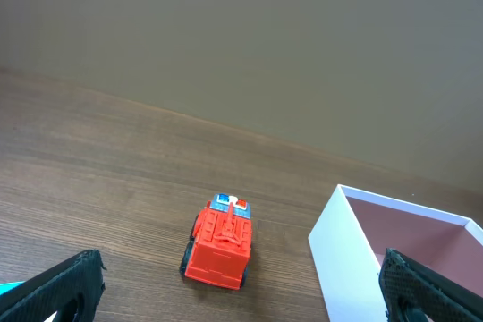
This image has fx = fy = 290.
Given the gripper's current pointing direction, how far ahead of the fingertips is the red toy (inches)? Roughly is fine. 5 inches
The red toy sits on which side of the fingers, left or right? Left
